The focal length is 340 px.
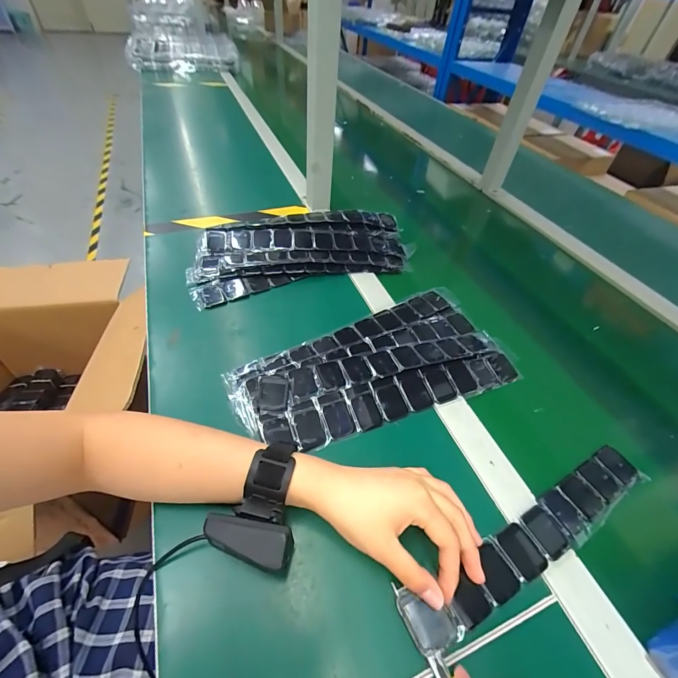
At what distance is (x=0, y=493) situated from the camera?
240 millimetres

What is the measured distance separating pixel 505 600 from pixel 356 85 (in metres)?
1.99

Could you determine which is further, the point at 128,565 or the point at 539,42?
the point at 539,42

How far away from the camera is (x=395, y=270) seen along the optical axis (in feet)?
1.83

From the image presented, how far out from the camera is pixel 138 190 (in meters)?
2.27

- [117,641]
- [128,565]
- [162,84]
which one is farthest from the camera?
[162,84]

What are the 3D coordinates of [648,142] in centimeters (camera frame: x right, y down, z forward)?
(110.7, -70.4, 120.7)

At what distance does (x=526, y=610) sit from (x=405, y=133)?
44.97 inches

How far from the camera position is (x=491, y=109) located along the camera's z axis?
6.589ft

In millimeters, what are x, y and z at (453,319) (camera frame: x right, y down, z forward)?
(169, -29, 497)

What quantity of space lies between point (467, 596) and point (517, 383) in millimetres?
410

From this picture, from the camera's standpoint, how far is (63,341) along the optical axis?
0.72 metres

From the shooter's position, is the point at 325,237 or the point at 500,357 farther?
the point at 325,237

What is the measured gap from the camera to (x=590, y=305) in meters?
1.43

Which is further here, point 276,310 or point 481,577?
point 276,310

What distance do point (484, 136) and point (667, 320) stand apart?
1.20m

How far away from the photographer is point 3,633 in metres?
0.31

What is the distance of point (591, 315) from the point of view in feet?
4.71

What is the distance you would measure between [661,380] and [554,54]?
4.086 ft

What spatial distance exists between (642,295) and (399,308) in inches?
16.74

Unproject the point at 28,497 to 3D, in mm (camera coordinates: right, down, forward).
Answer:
(-232, 118, 252)

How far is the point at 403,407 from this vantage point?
386mm

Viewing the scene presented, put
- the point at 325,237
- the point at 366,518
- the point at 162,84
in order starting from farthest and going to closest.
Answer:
the point at 162,84 > the point at 325,237 > the point at 366,518
